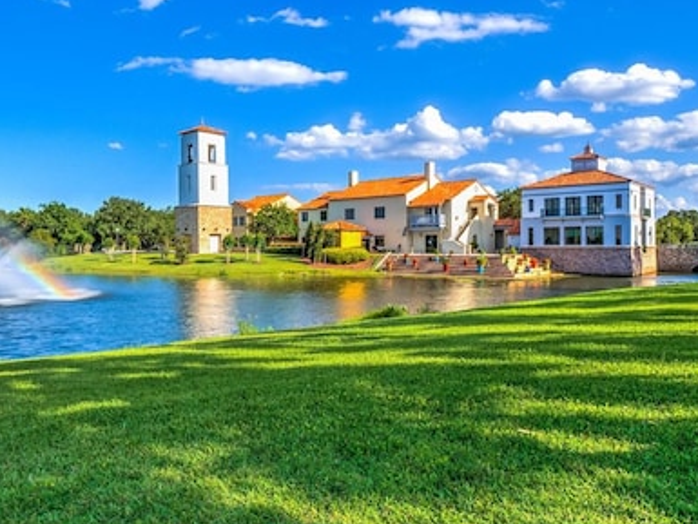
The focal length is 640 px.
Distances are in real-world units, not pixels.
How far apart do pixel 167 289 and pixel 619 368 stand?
3313 cm

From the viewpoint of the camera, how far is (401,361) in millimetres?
6593

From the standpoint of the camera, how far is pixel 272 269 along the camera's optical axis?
5038 centimetres

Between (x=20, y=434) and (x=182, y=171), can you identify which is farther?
(x=182, y=171)

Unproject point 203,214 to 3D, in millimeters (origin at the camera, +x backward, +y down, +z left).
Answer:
(-66899, -4964, 15445)

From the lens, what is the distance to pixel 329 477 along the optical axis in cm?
333

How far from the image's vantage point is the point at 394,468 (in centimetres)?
341

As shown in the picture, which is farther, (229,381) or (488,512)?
(229,381)

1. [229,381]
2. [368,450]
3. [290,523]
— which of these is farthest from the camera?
[229,381]

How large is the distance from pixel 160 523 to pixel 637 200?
5019 centimetres

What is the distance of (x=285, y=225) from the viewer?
212 feet

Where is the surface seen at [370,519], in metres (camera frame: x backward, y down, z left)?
(-2.82, 1.13, -0.09)

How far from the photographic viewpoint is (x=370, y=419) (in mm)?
4378

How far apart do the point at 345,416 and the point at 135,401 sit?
2.07 metres

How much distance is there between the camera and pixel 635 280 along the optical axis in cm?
4248

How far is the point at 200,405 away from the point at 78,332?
49.9 feet

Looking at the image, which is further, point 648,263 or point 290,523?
point 648,263

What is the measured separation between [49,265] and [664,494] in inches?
2421

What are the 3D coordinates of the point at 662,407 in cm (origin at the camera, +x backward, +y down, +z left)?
(-433, 95, -205)

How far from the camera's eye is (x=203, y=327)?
794 inches

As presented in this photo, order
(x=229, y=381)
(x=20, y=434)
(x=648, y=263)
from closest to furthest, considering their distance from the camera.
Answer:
(x=20, y=434) → (x=229, y=381) → (x=648, y=263)

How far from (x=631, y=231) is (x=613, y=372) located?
45208 mm

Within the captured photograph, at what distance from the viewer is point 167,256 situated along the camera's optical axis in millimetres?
60454
